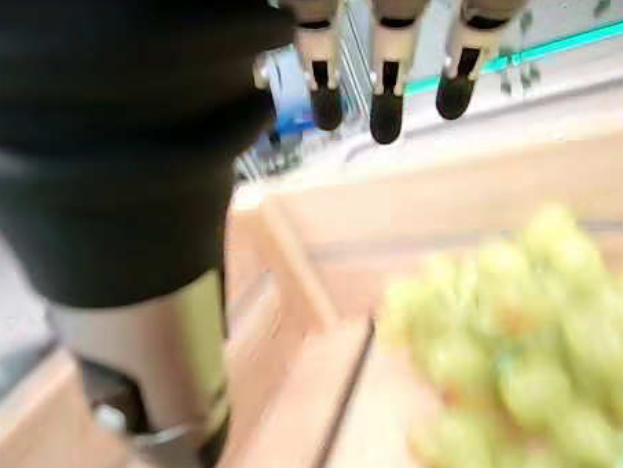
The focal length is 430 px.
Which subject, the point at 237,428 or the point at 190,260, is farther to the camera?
the point at 237,428

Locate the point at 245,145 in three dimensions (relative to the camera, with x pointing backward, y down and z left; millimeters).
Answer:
(-64, -13, 10)

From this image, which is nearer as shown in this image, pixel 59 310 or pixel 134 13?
pixel 134 13

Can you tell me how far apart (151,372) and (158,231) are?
29 mm

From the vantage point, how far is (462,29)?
126 millimetres

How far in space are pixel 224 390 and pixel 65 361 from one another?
0.175m

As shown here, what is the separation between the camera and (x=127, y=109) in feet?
0.168

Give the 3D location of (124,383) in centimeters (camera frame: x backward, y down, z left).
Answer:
(-7.7, 2.6, 3.2)

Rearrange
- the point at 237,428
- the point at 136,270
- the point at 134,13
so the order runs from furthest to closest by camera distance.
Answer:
the point at 237,428 > the point at 136,270 > the point at 134,13

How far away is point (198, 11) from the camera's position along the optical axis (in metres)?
0.049

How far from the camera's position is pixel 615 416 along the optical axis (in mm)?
161

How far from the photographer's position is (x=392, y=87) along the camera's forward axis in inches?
6.18

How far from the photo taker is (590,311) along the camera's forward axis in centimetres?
17.3

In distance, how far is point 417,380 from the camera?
269 mm

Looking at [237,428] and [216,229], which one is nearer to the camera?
[216,229]

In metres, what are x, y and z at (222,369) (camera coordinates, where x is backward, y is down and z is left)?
(-0.089, 0.028, 0.018)

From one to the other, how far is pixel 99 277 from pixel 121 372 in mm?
21

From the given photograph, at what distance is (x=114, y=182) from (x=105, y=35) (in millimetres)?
17

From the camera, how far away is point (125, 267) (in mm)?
65

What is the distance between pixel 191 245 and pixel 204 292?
12 millimetres

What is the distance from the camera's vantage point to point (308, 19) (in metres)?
0.126

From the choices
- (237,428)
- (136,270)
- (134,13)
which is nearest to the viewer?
(134,13)

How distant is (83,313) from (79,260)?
13mm
